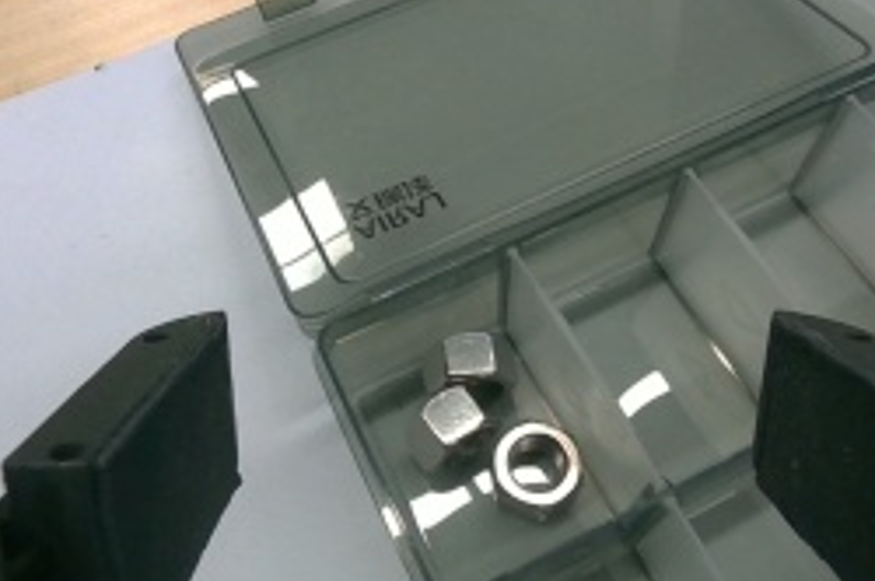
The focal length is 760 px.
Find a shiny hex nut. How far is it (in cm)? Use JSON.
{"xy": [449, 425], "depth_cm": 18.2}
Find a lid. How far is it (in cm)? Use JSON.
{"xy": [505, 68], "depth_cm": 25.9}
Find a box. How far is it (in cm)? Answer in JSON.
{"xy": [603, 131], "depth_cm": 24.3}
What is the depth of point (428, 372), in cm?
19.4
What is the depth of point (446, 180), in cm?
23.7
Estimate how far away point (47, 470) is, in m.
0.062
